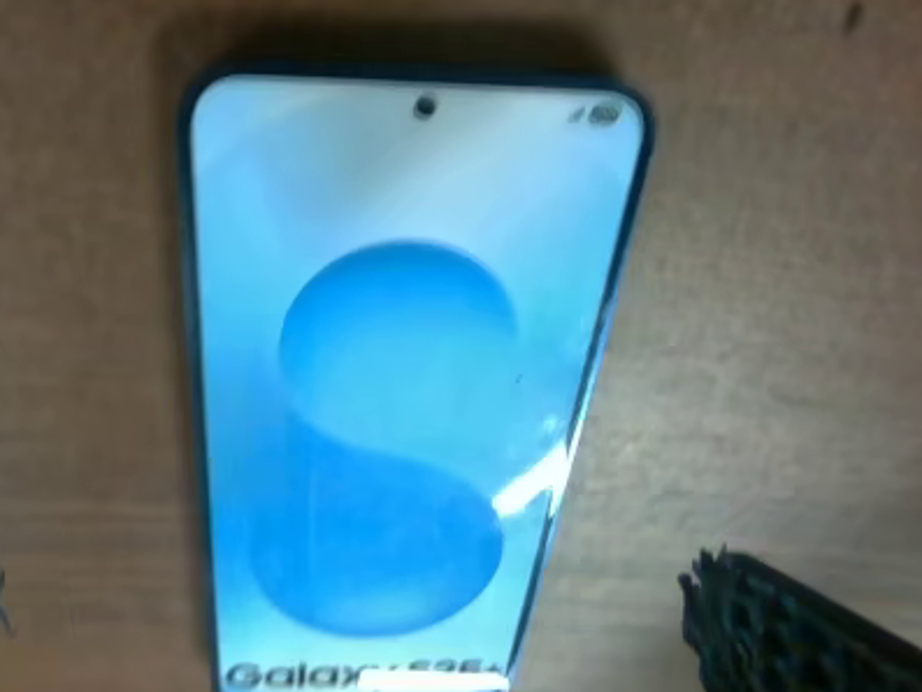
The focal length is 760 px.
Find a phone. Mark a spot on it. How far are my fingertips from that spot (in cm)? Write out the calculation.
Where the fingertips would meet: pixel (351, 586), depth ~ 9.5 cm
Phone: pixel (412, 198), depth ~ 12.6 cm
Forward = object depth - fingertip depth = 12.6 - 9.5 = 3.1 cm
Right of the fingertips ~ 1.0 cm
Down from the fingertips ~ -5.4 cm
Straight-line distance = sqrt(forward**2 + right**2 + down**2) = sqrt(3.1**2 + 1.0**2 + (-5.4)**2) = 6.3 cm
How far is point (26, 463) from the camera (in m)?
0.16
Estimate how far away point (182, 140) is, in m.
0.12
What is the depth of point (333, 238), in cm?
12.9
